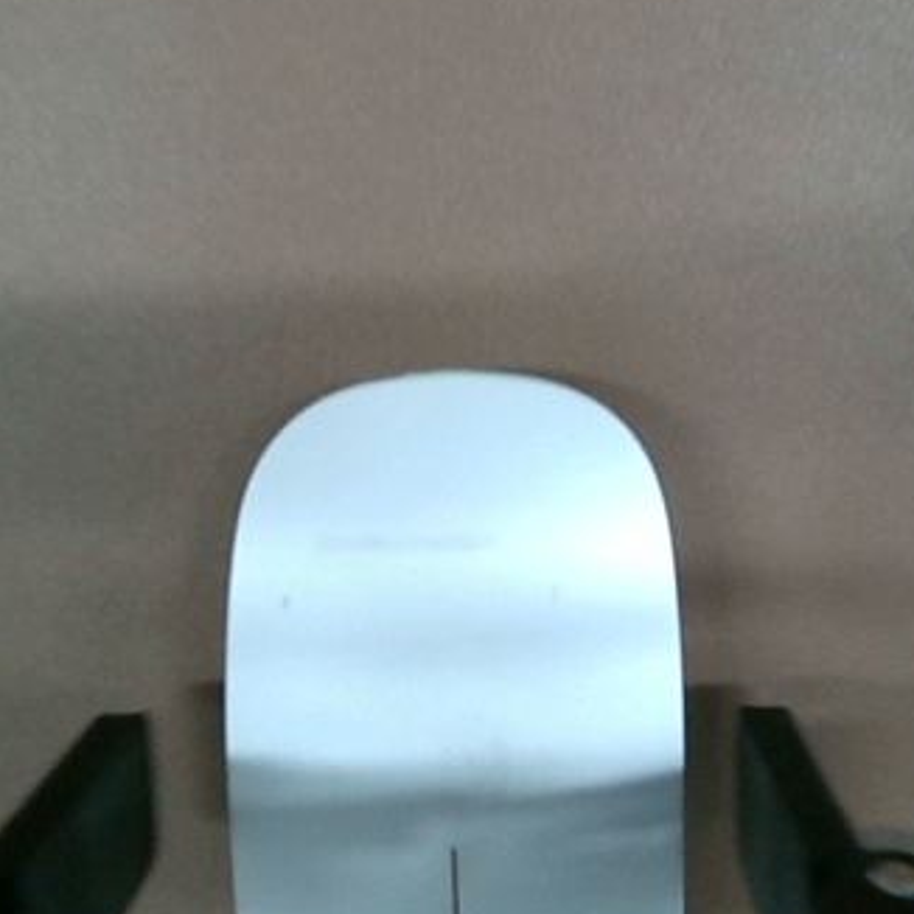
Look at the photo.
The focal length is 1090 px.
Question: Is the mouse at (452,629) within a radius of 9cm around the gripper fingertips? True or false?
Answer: true

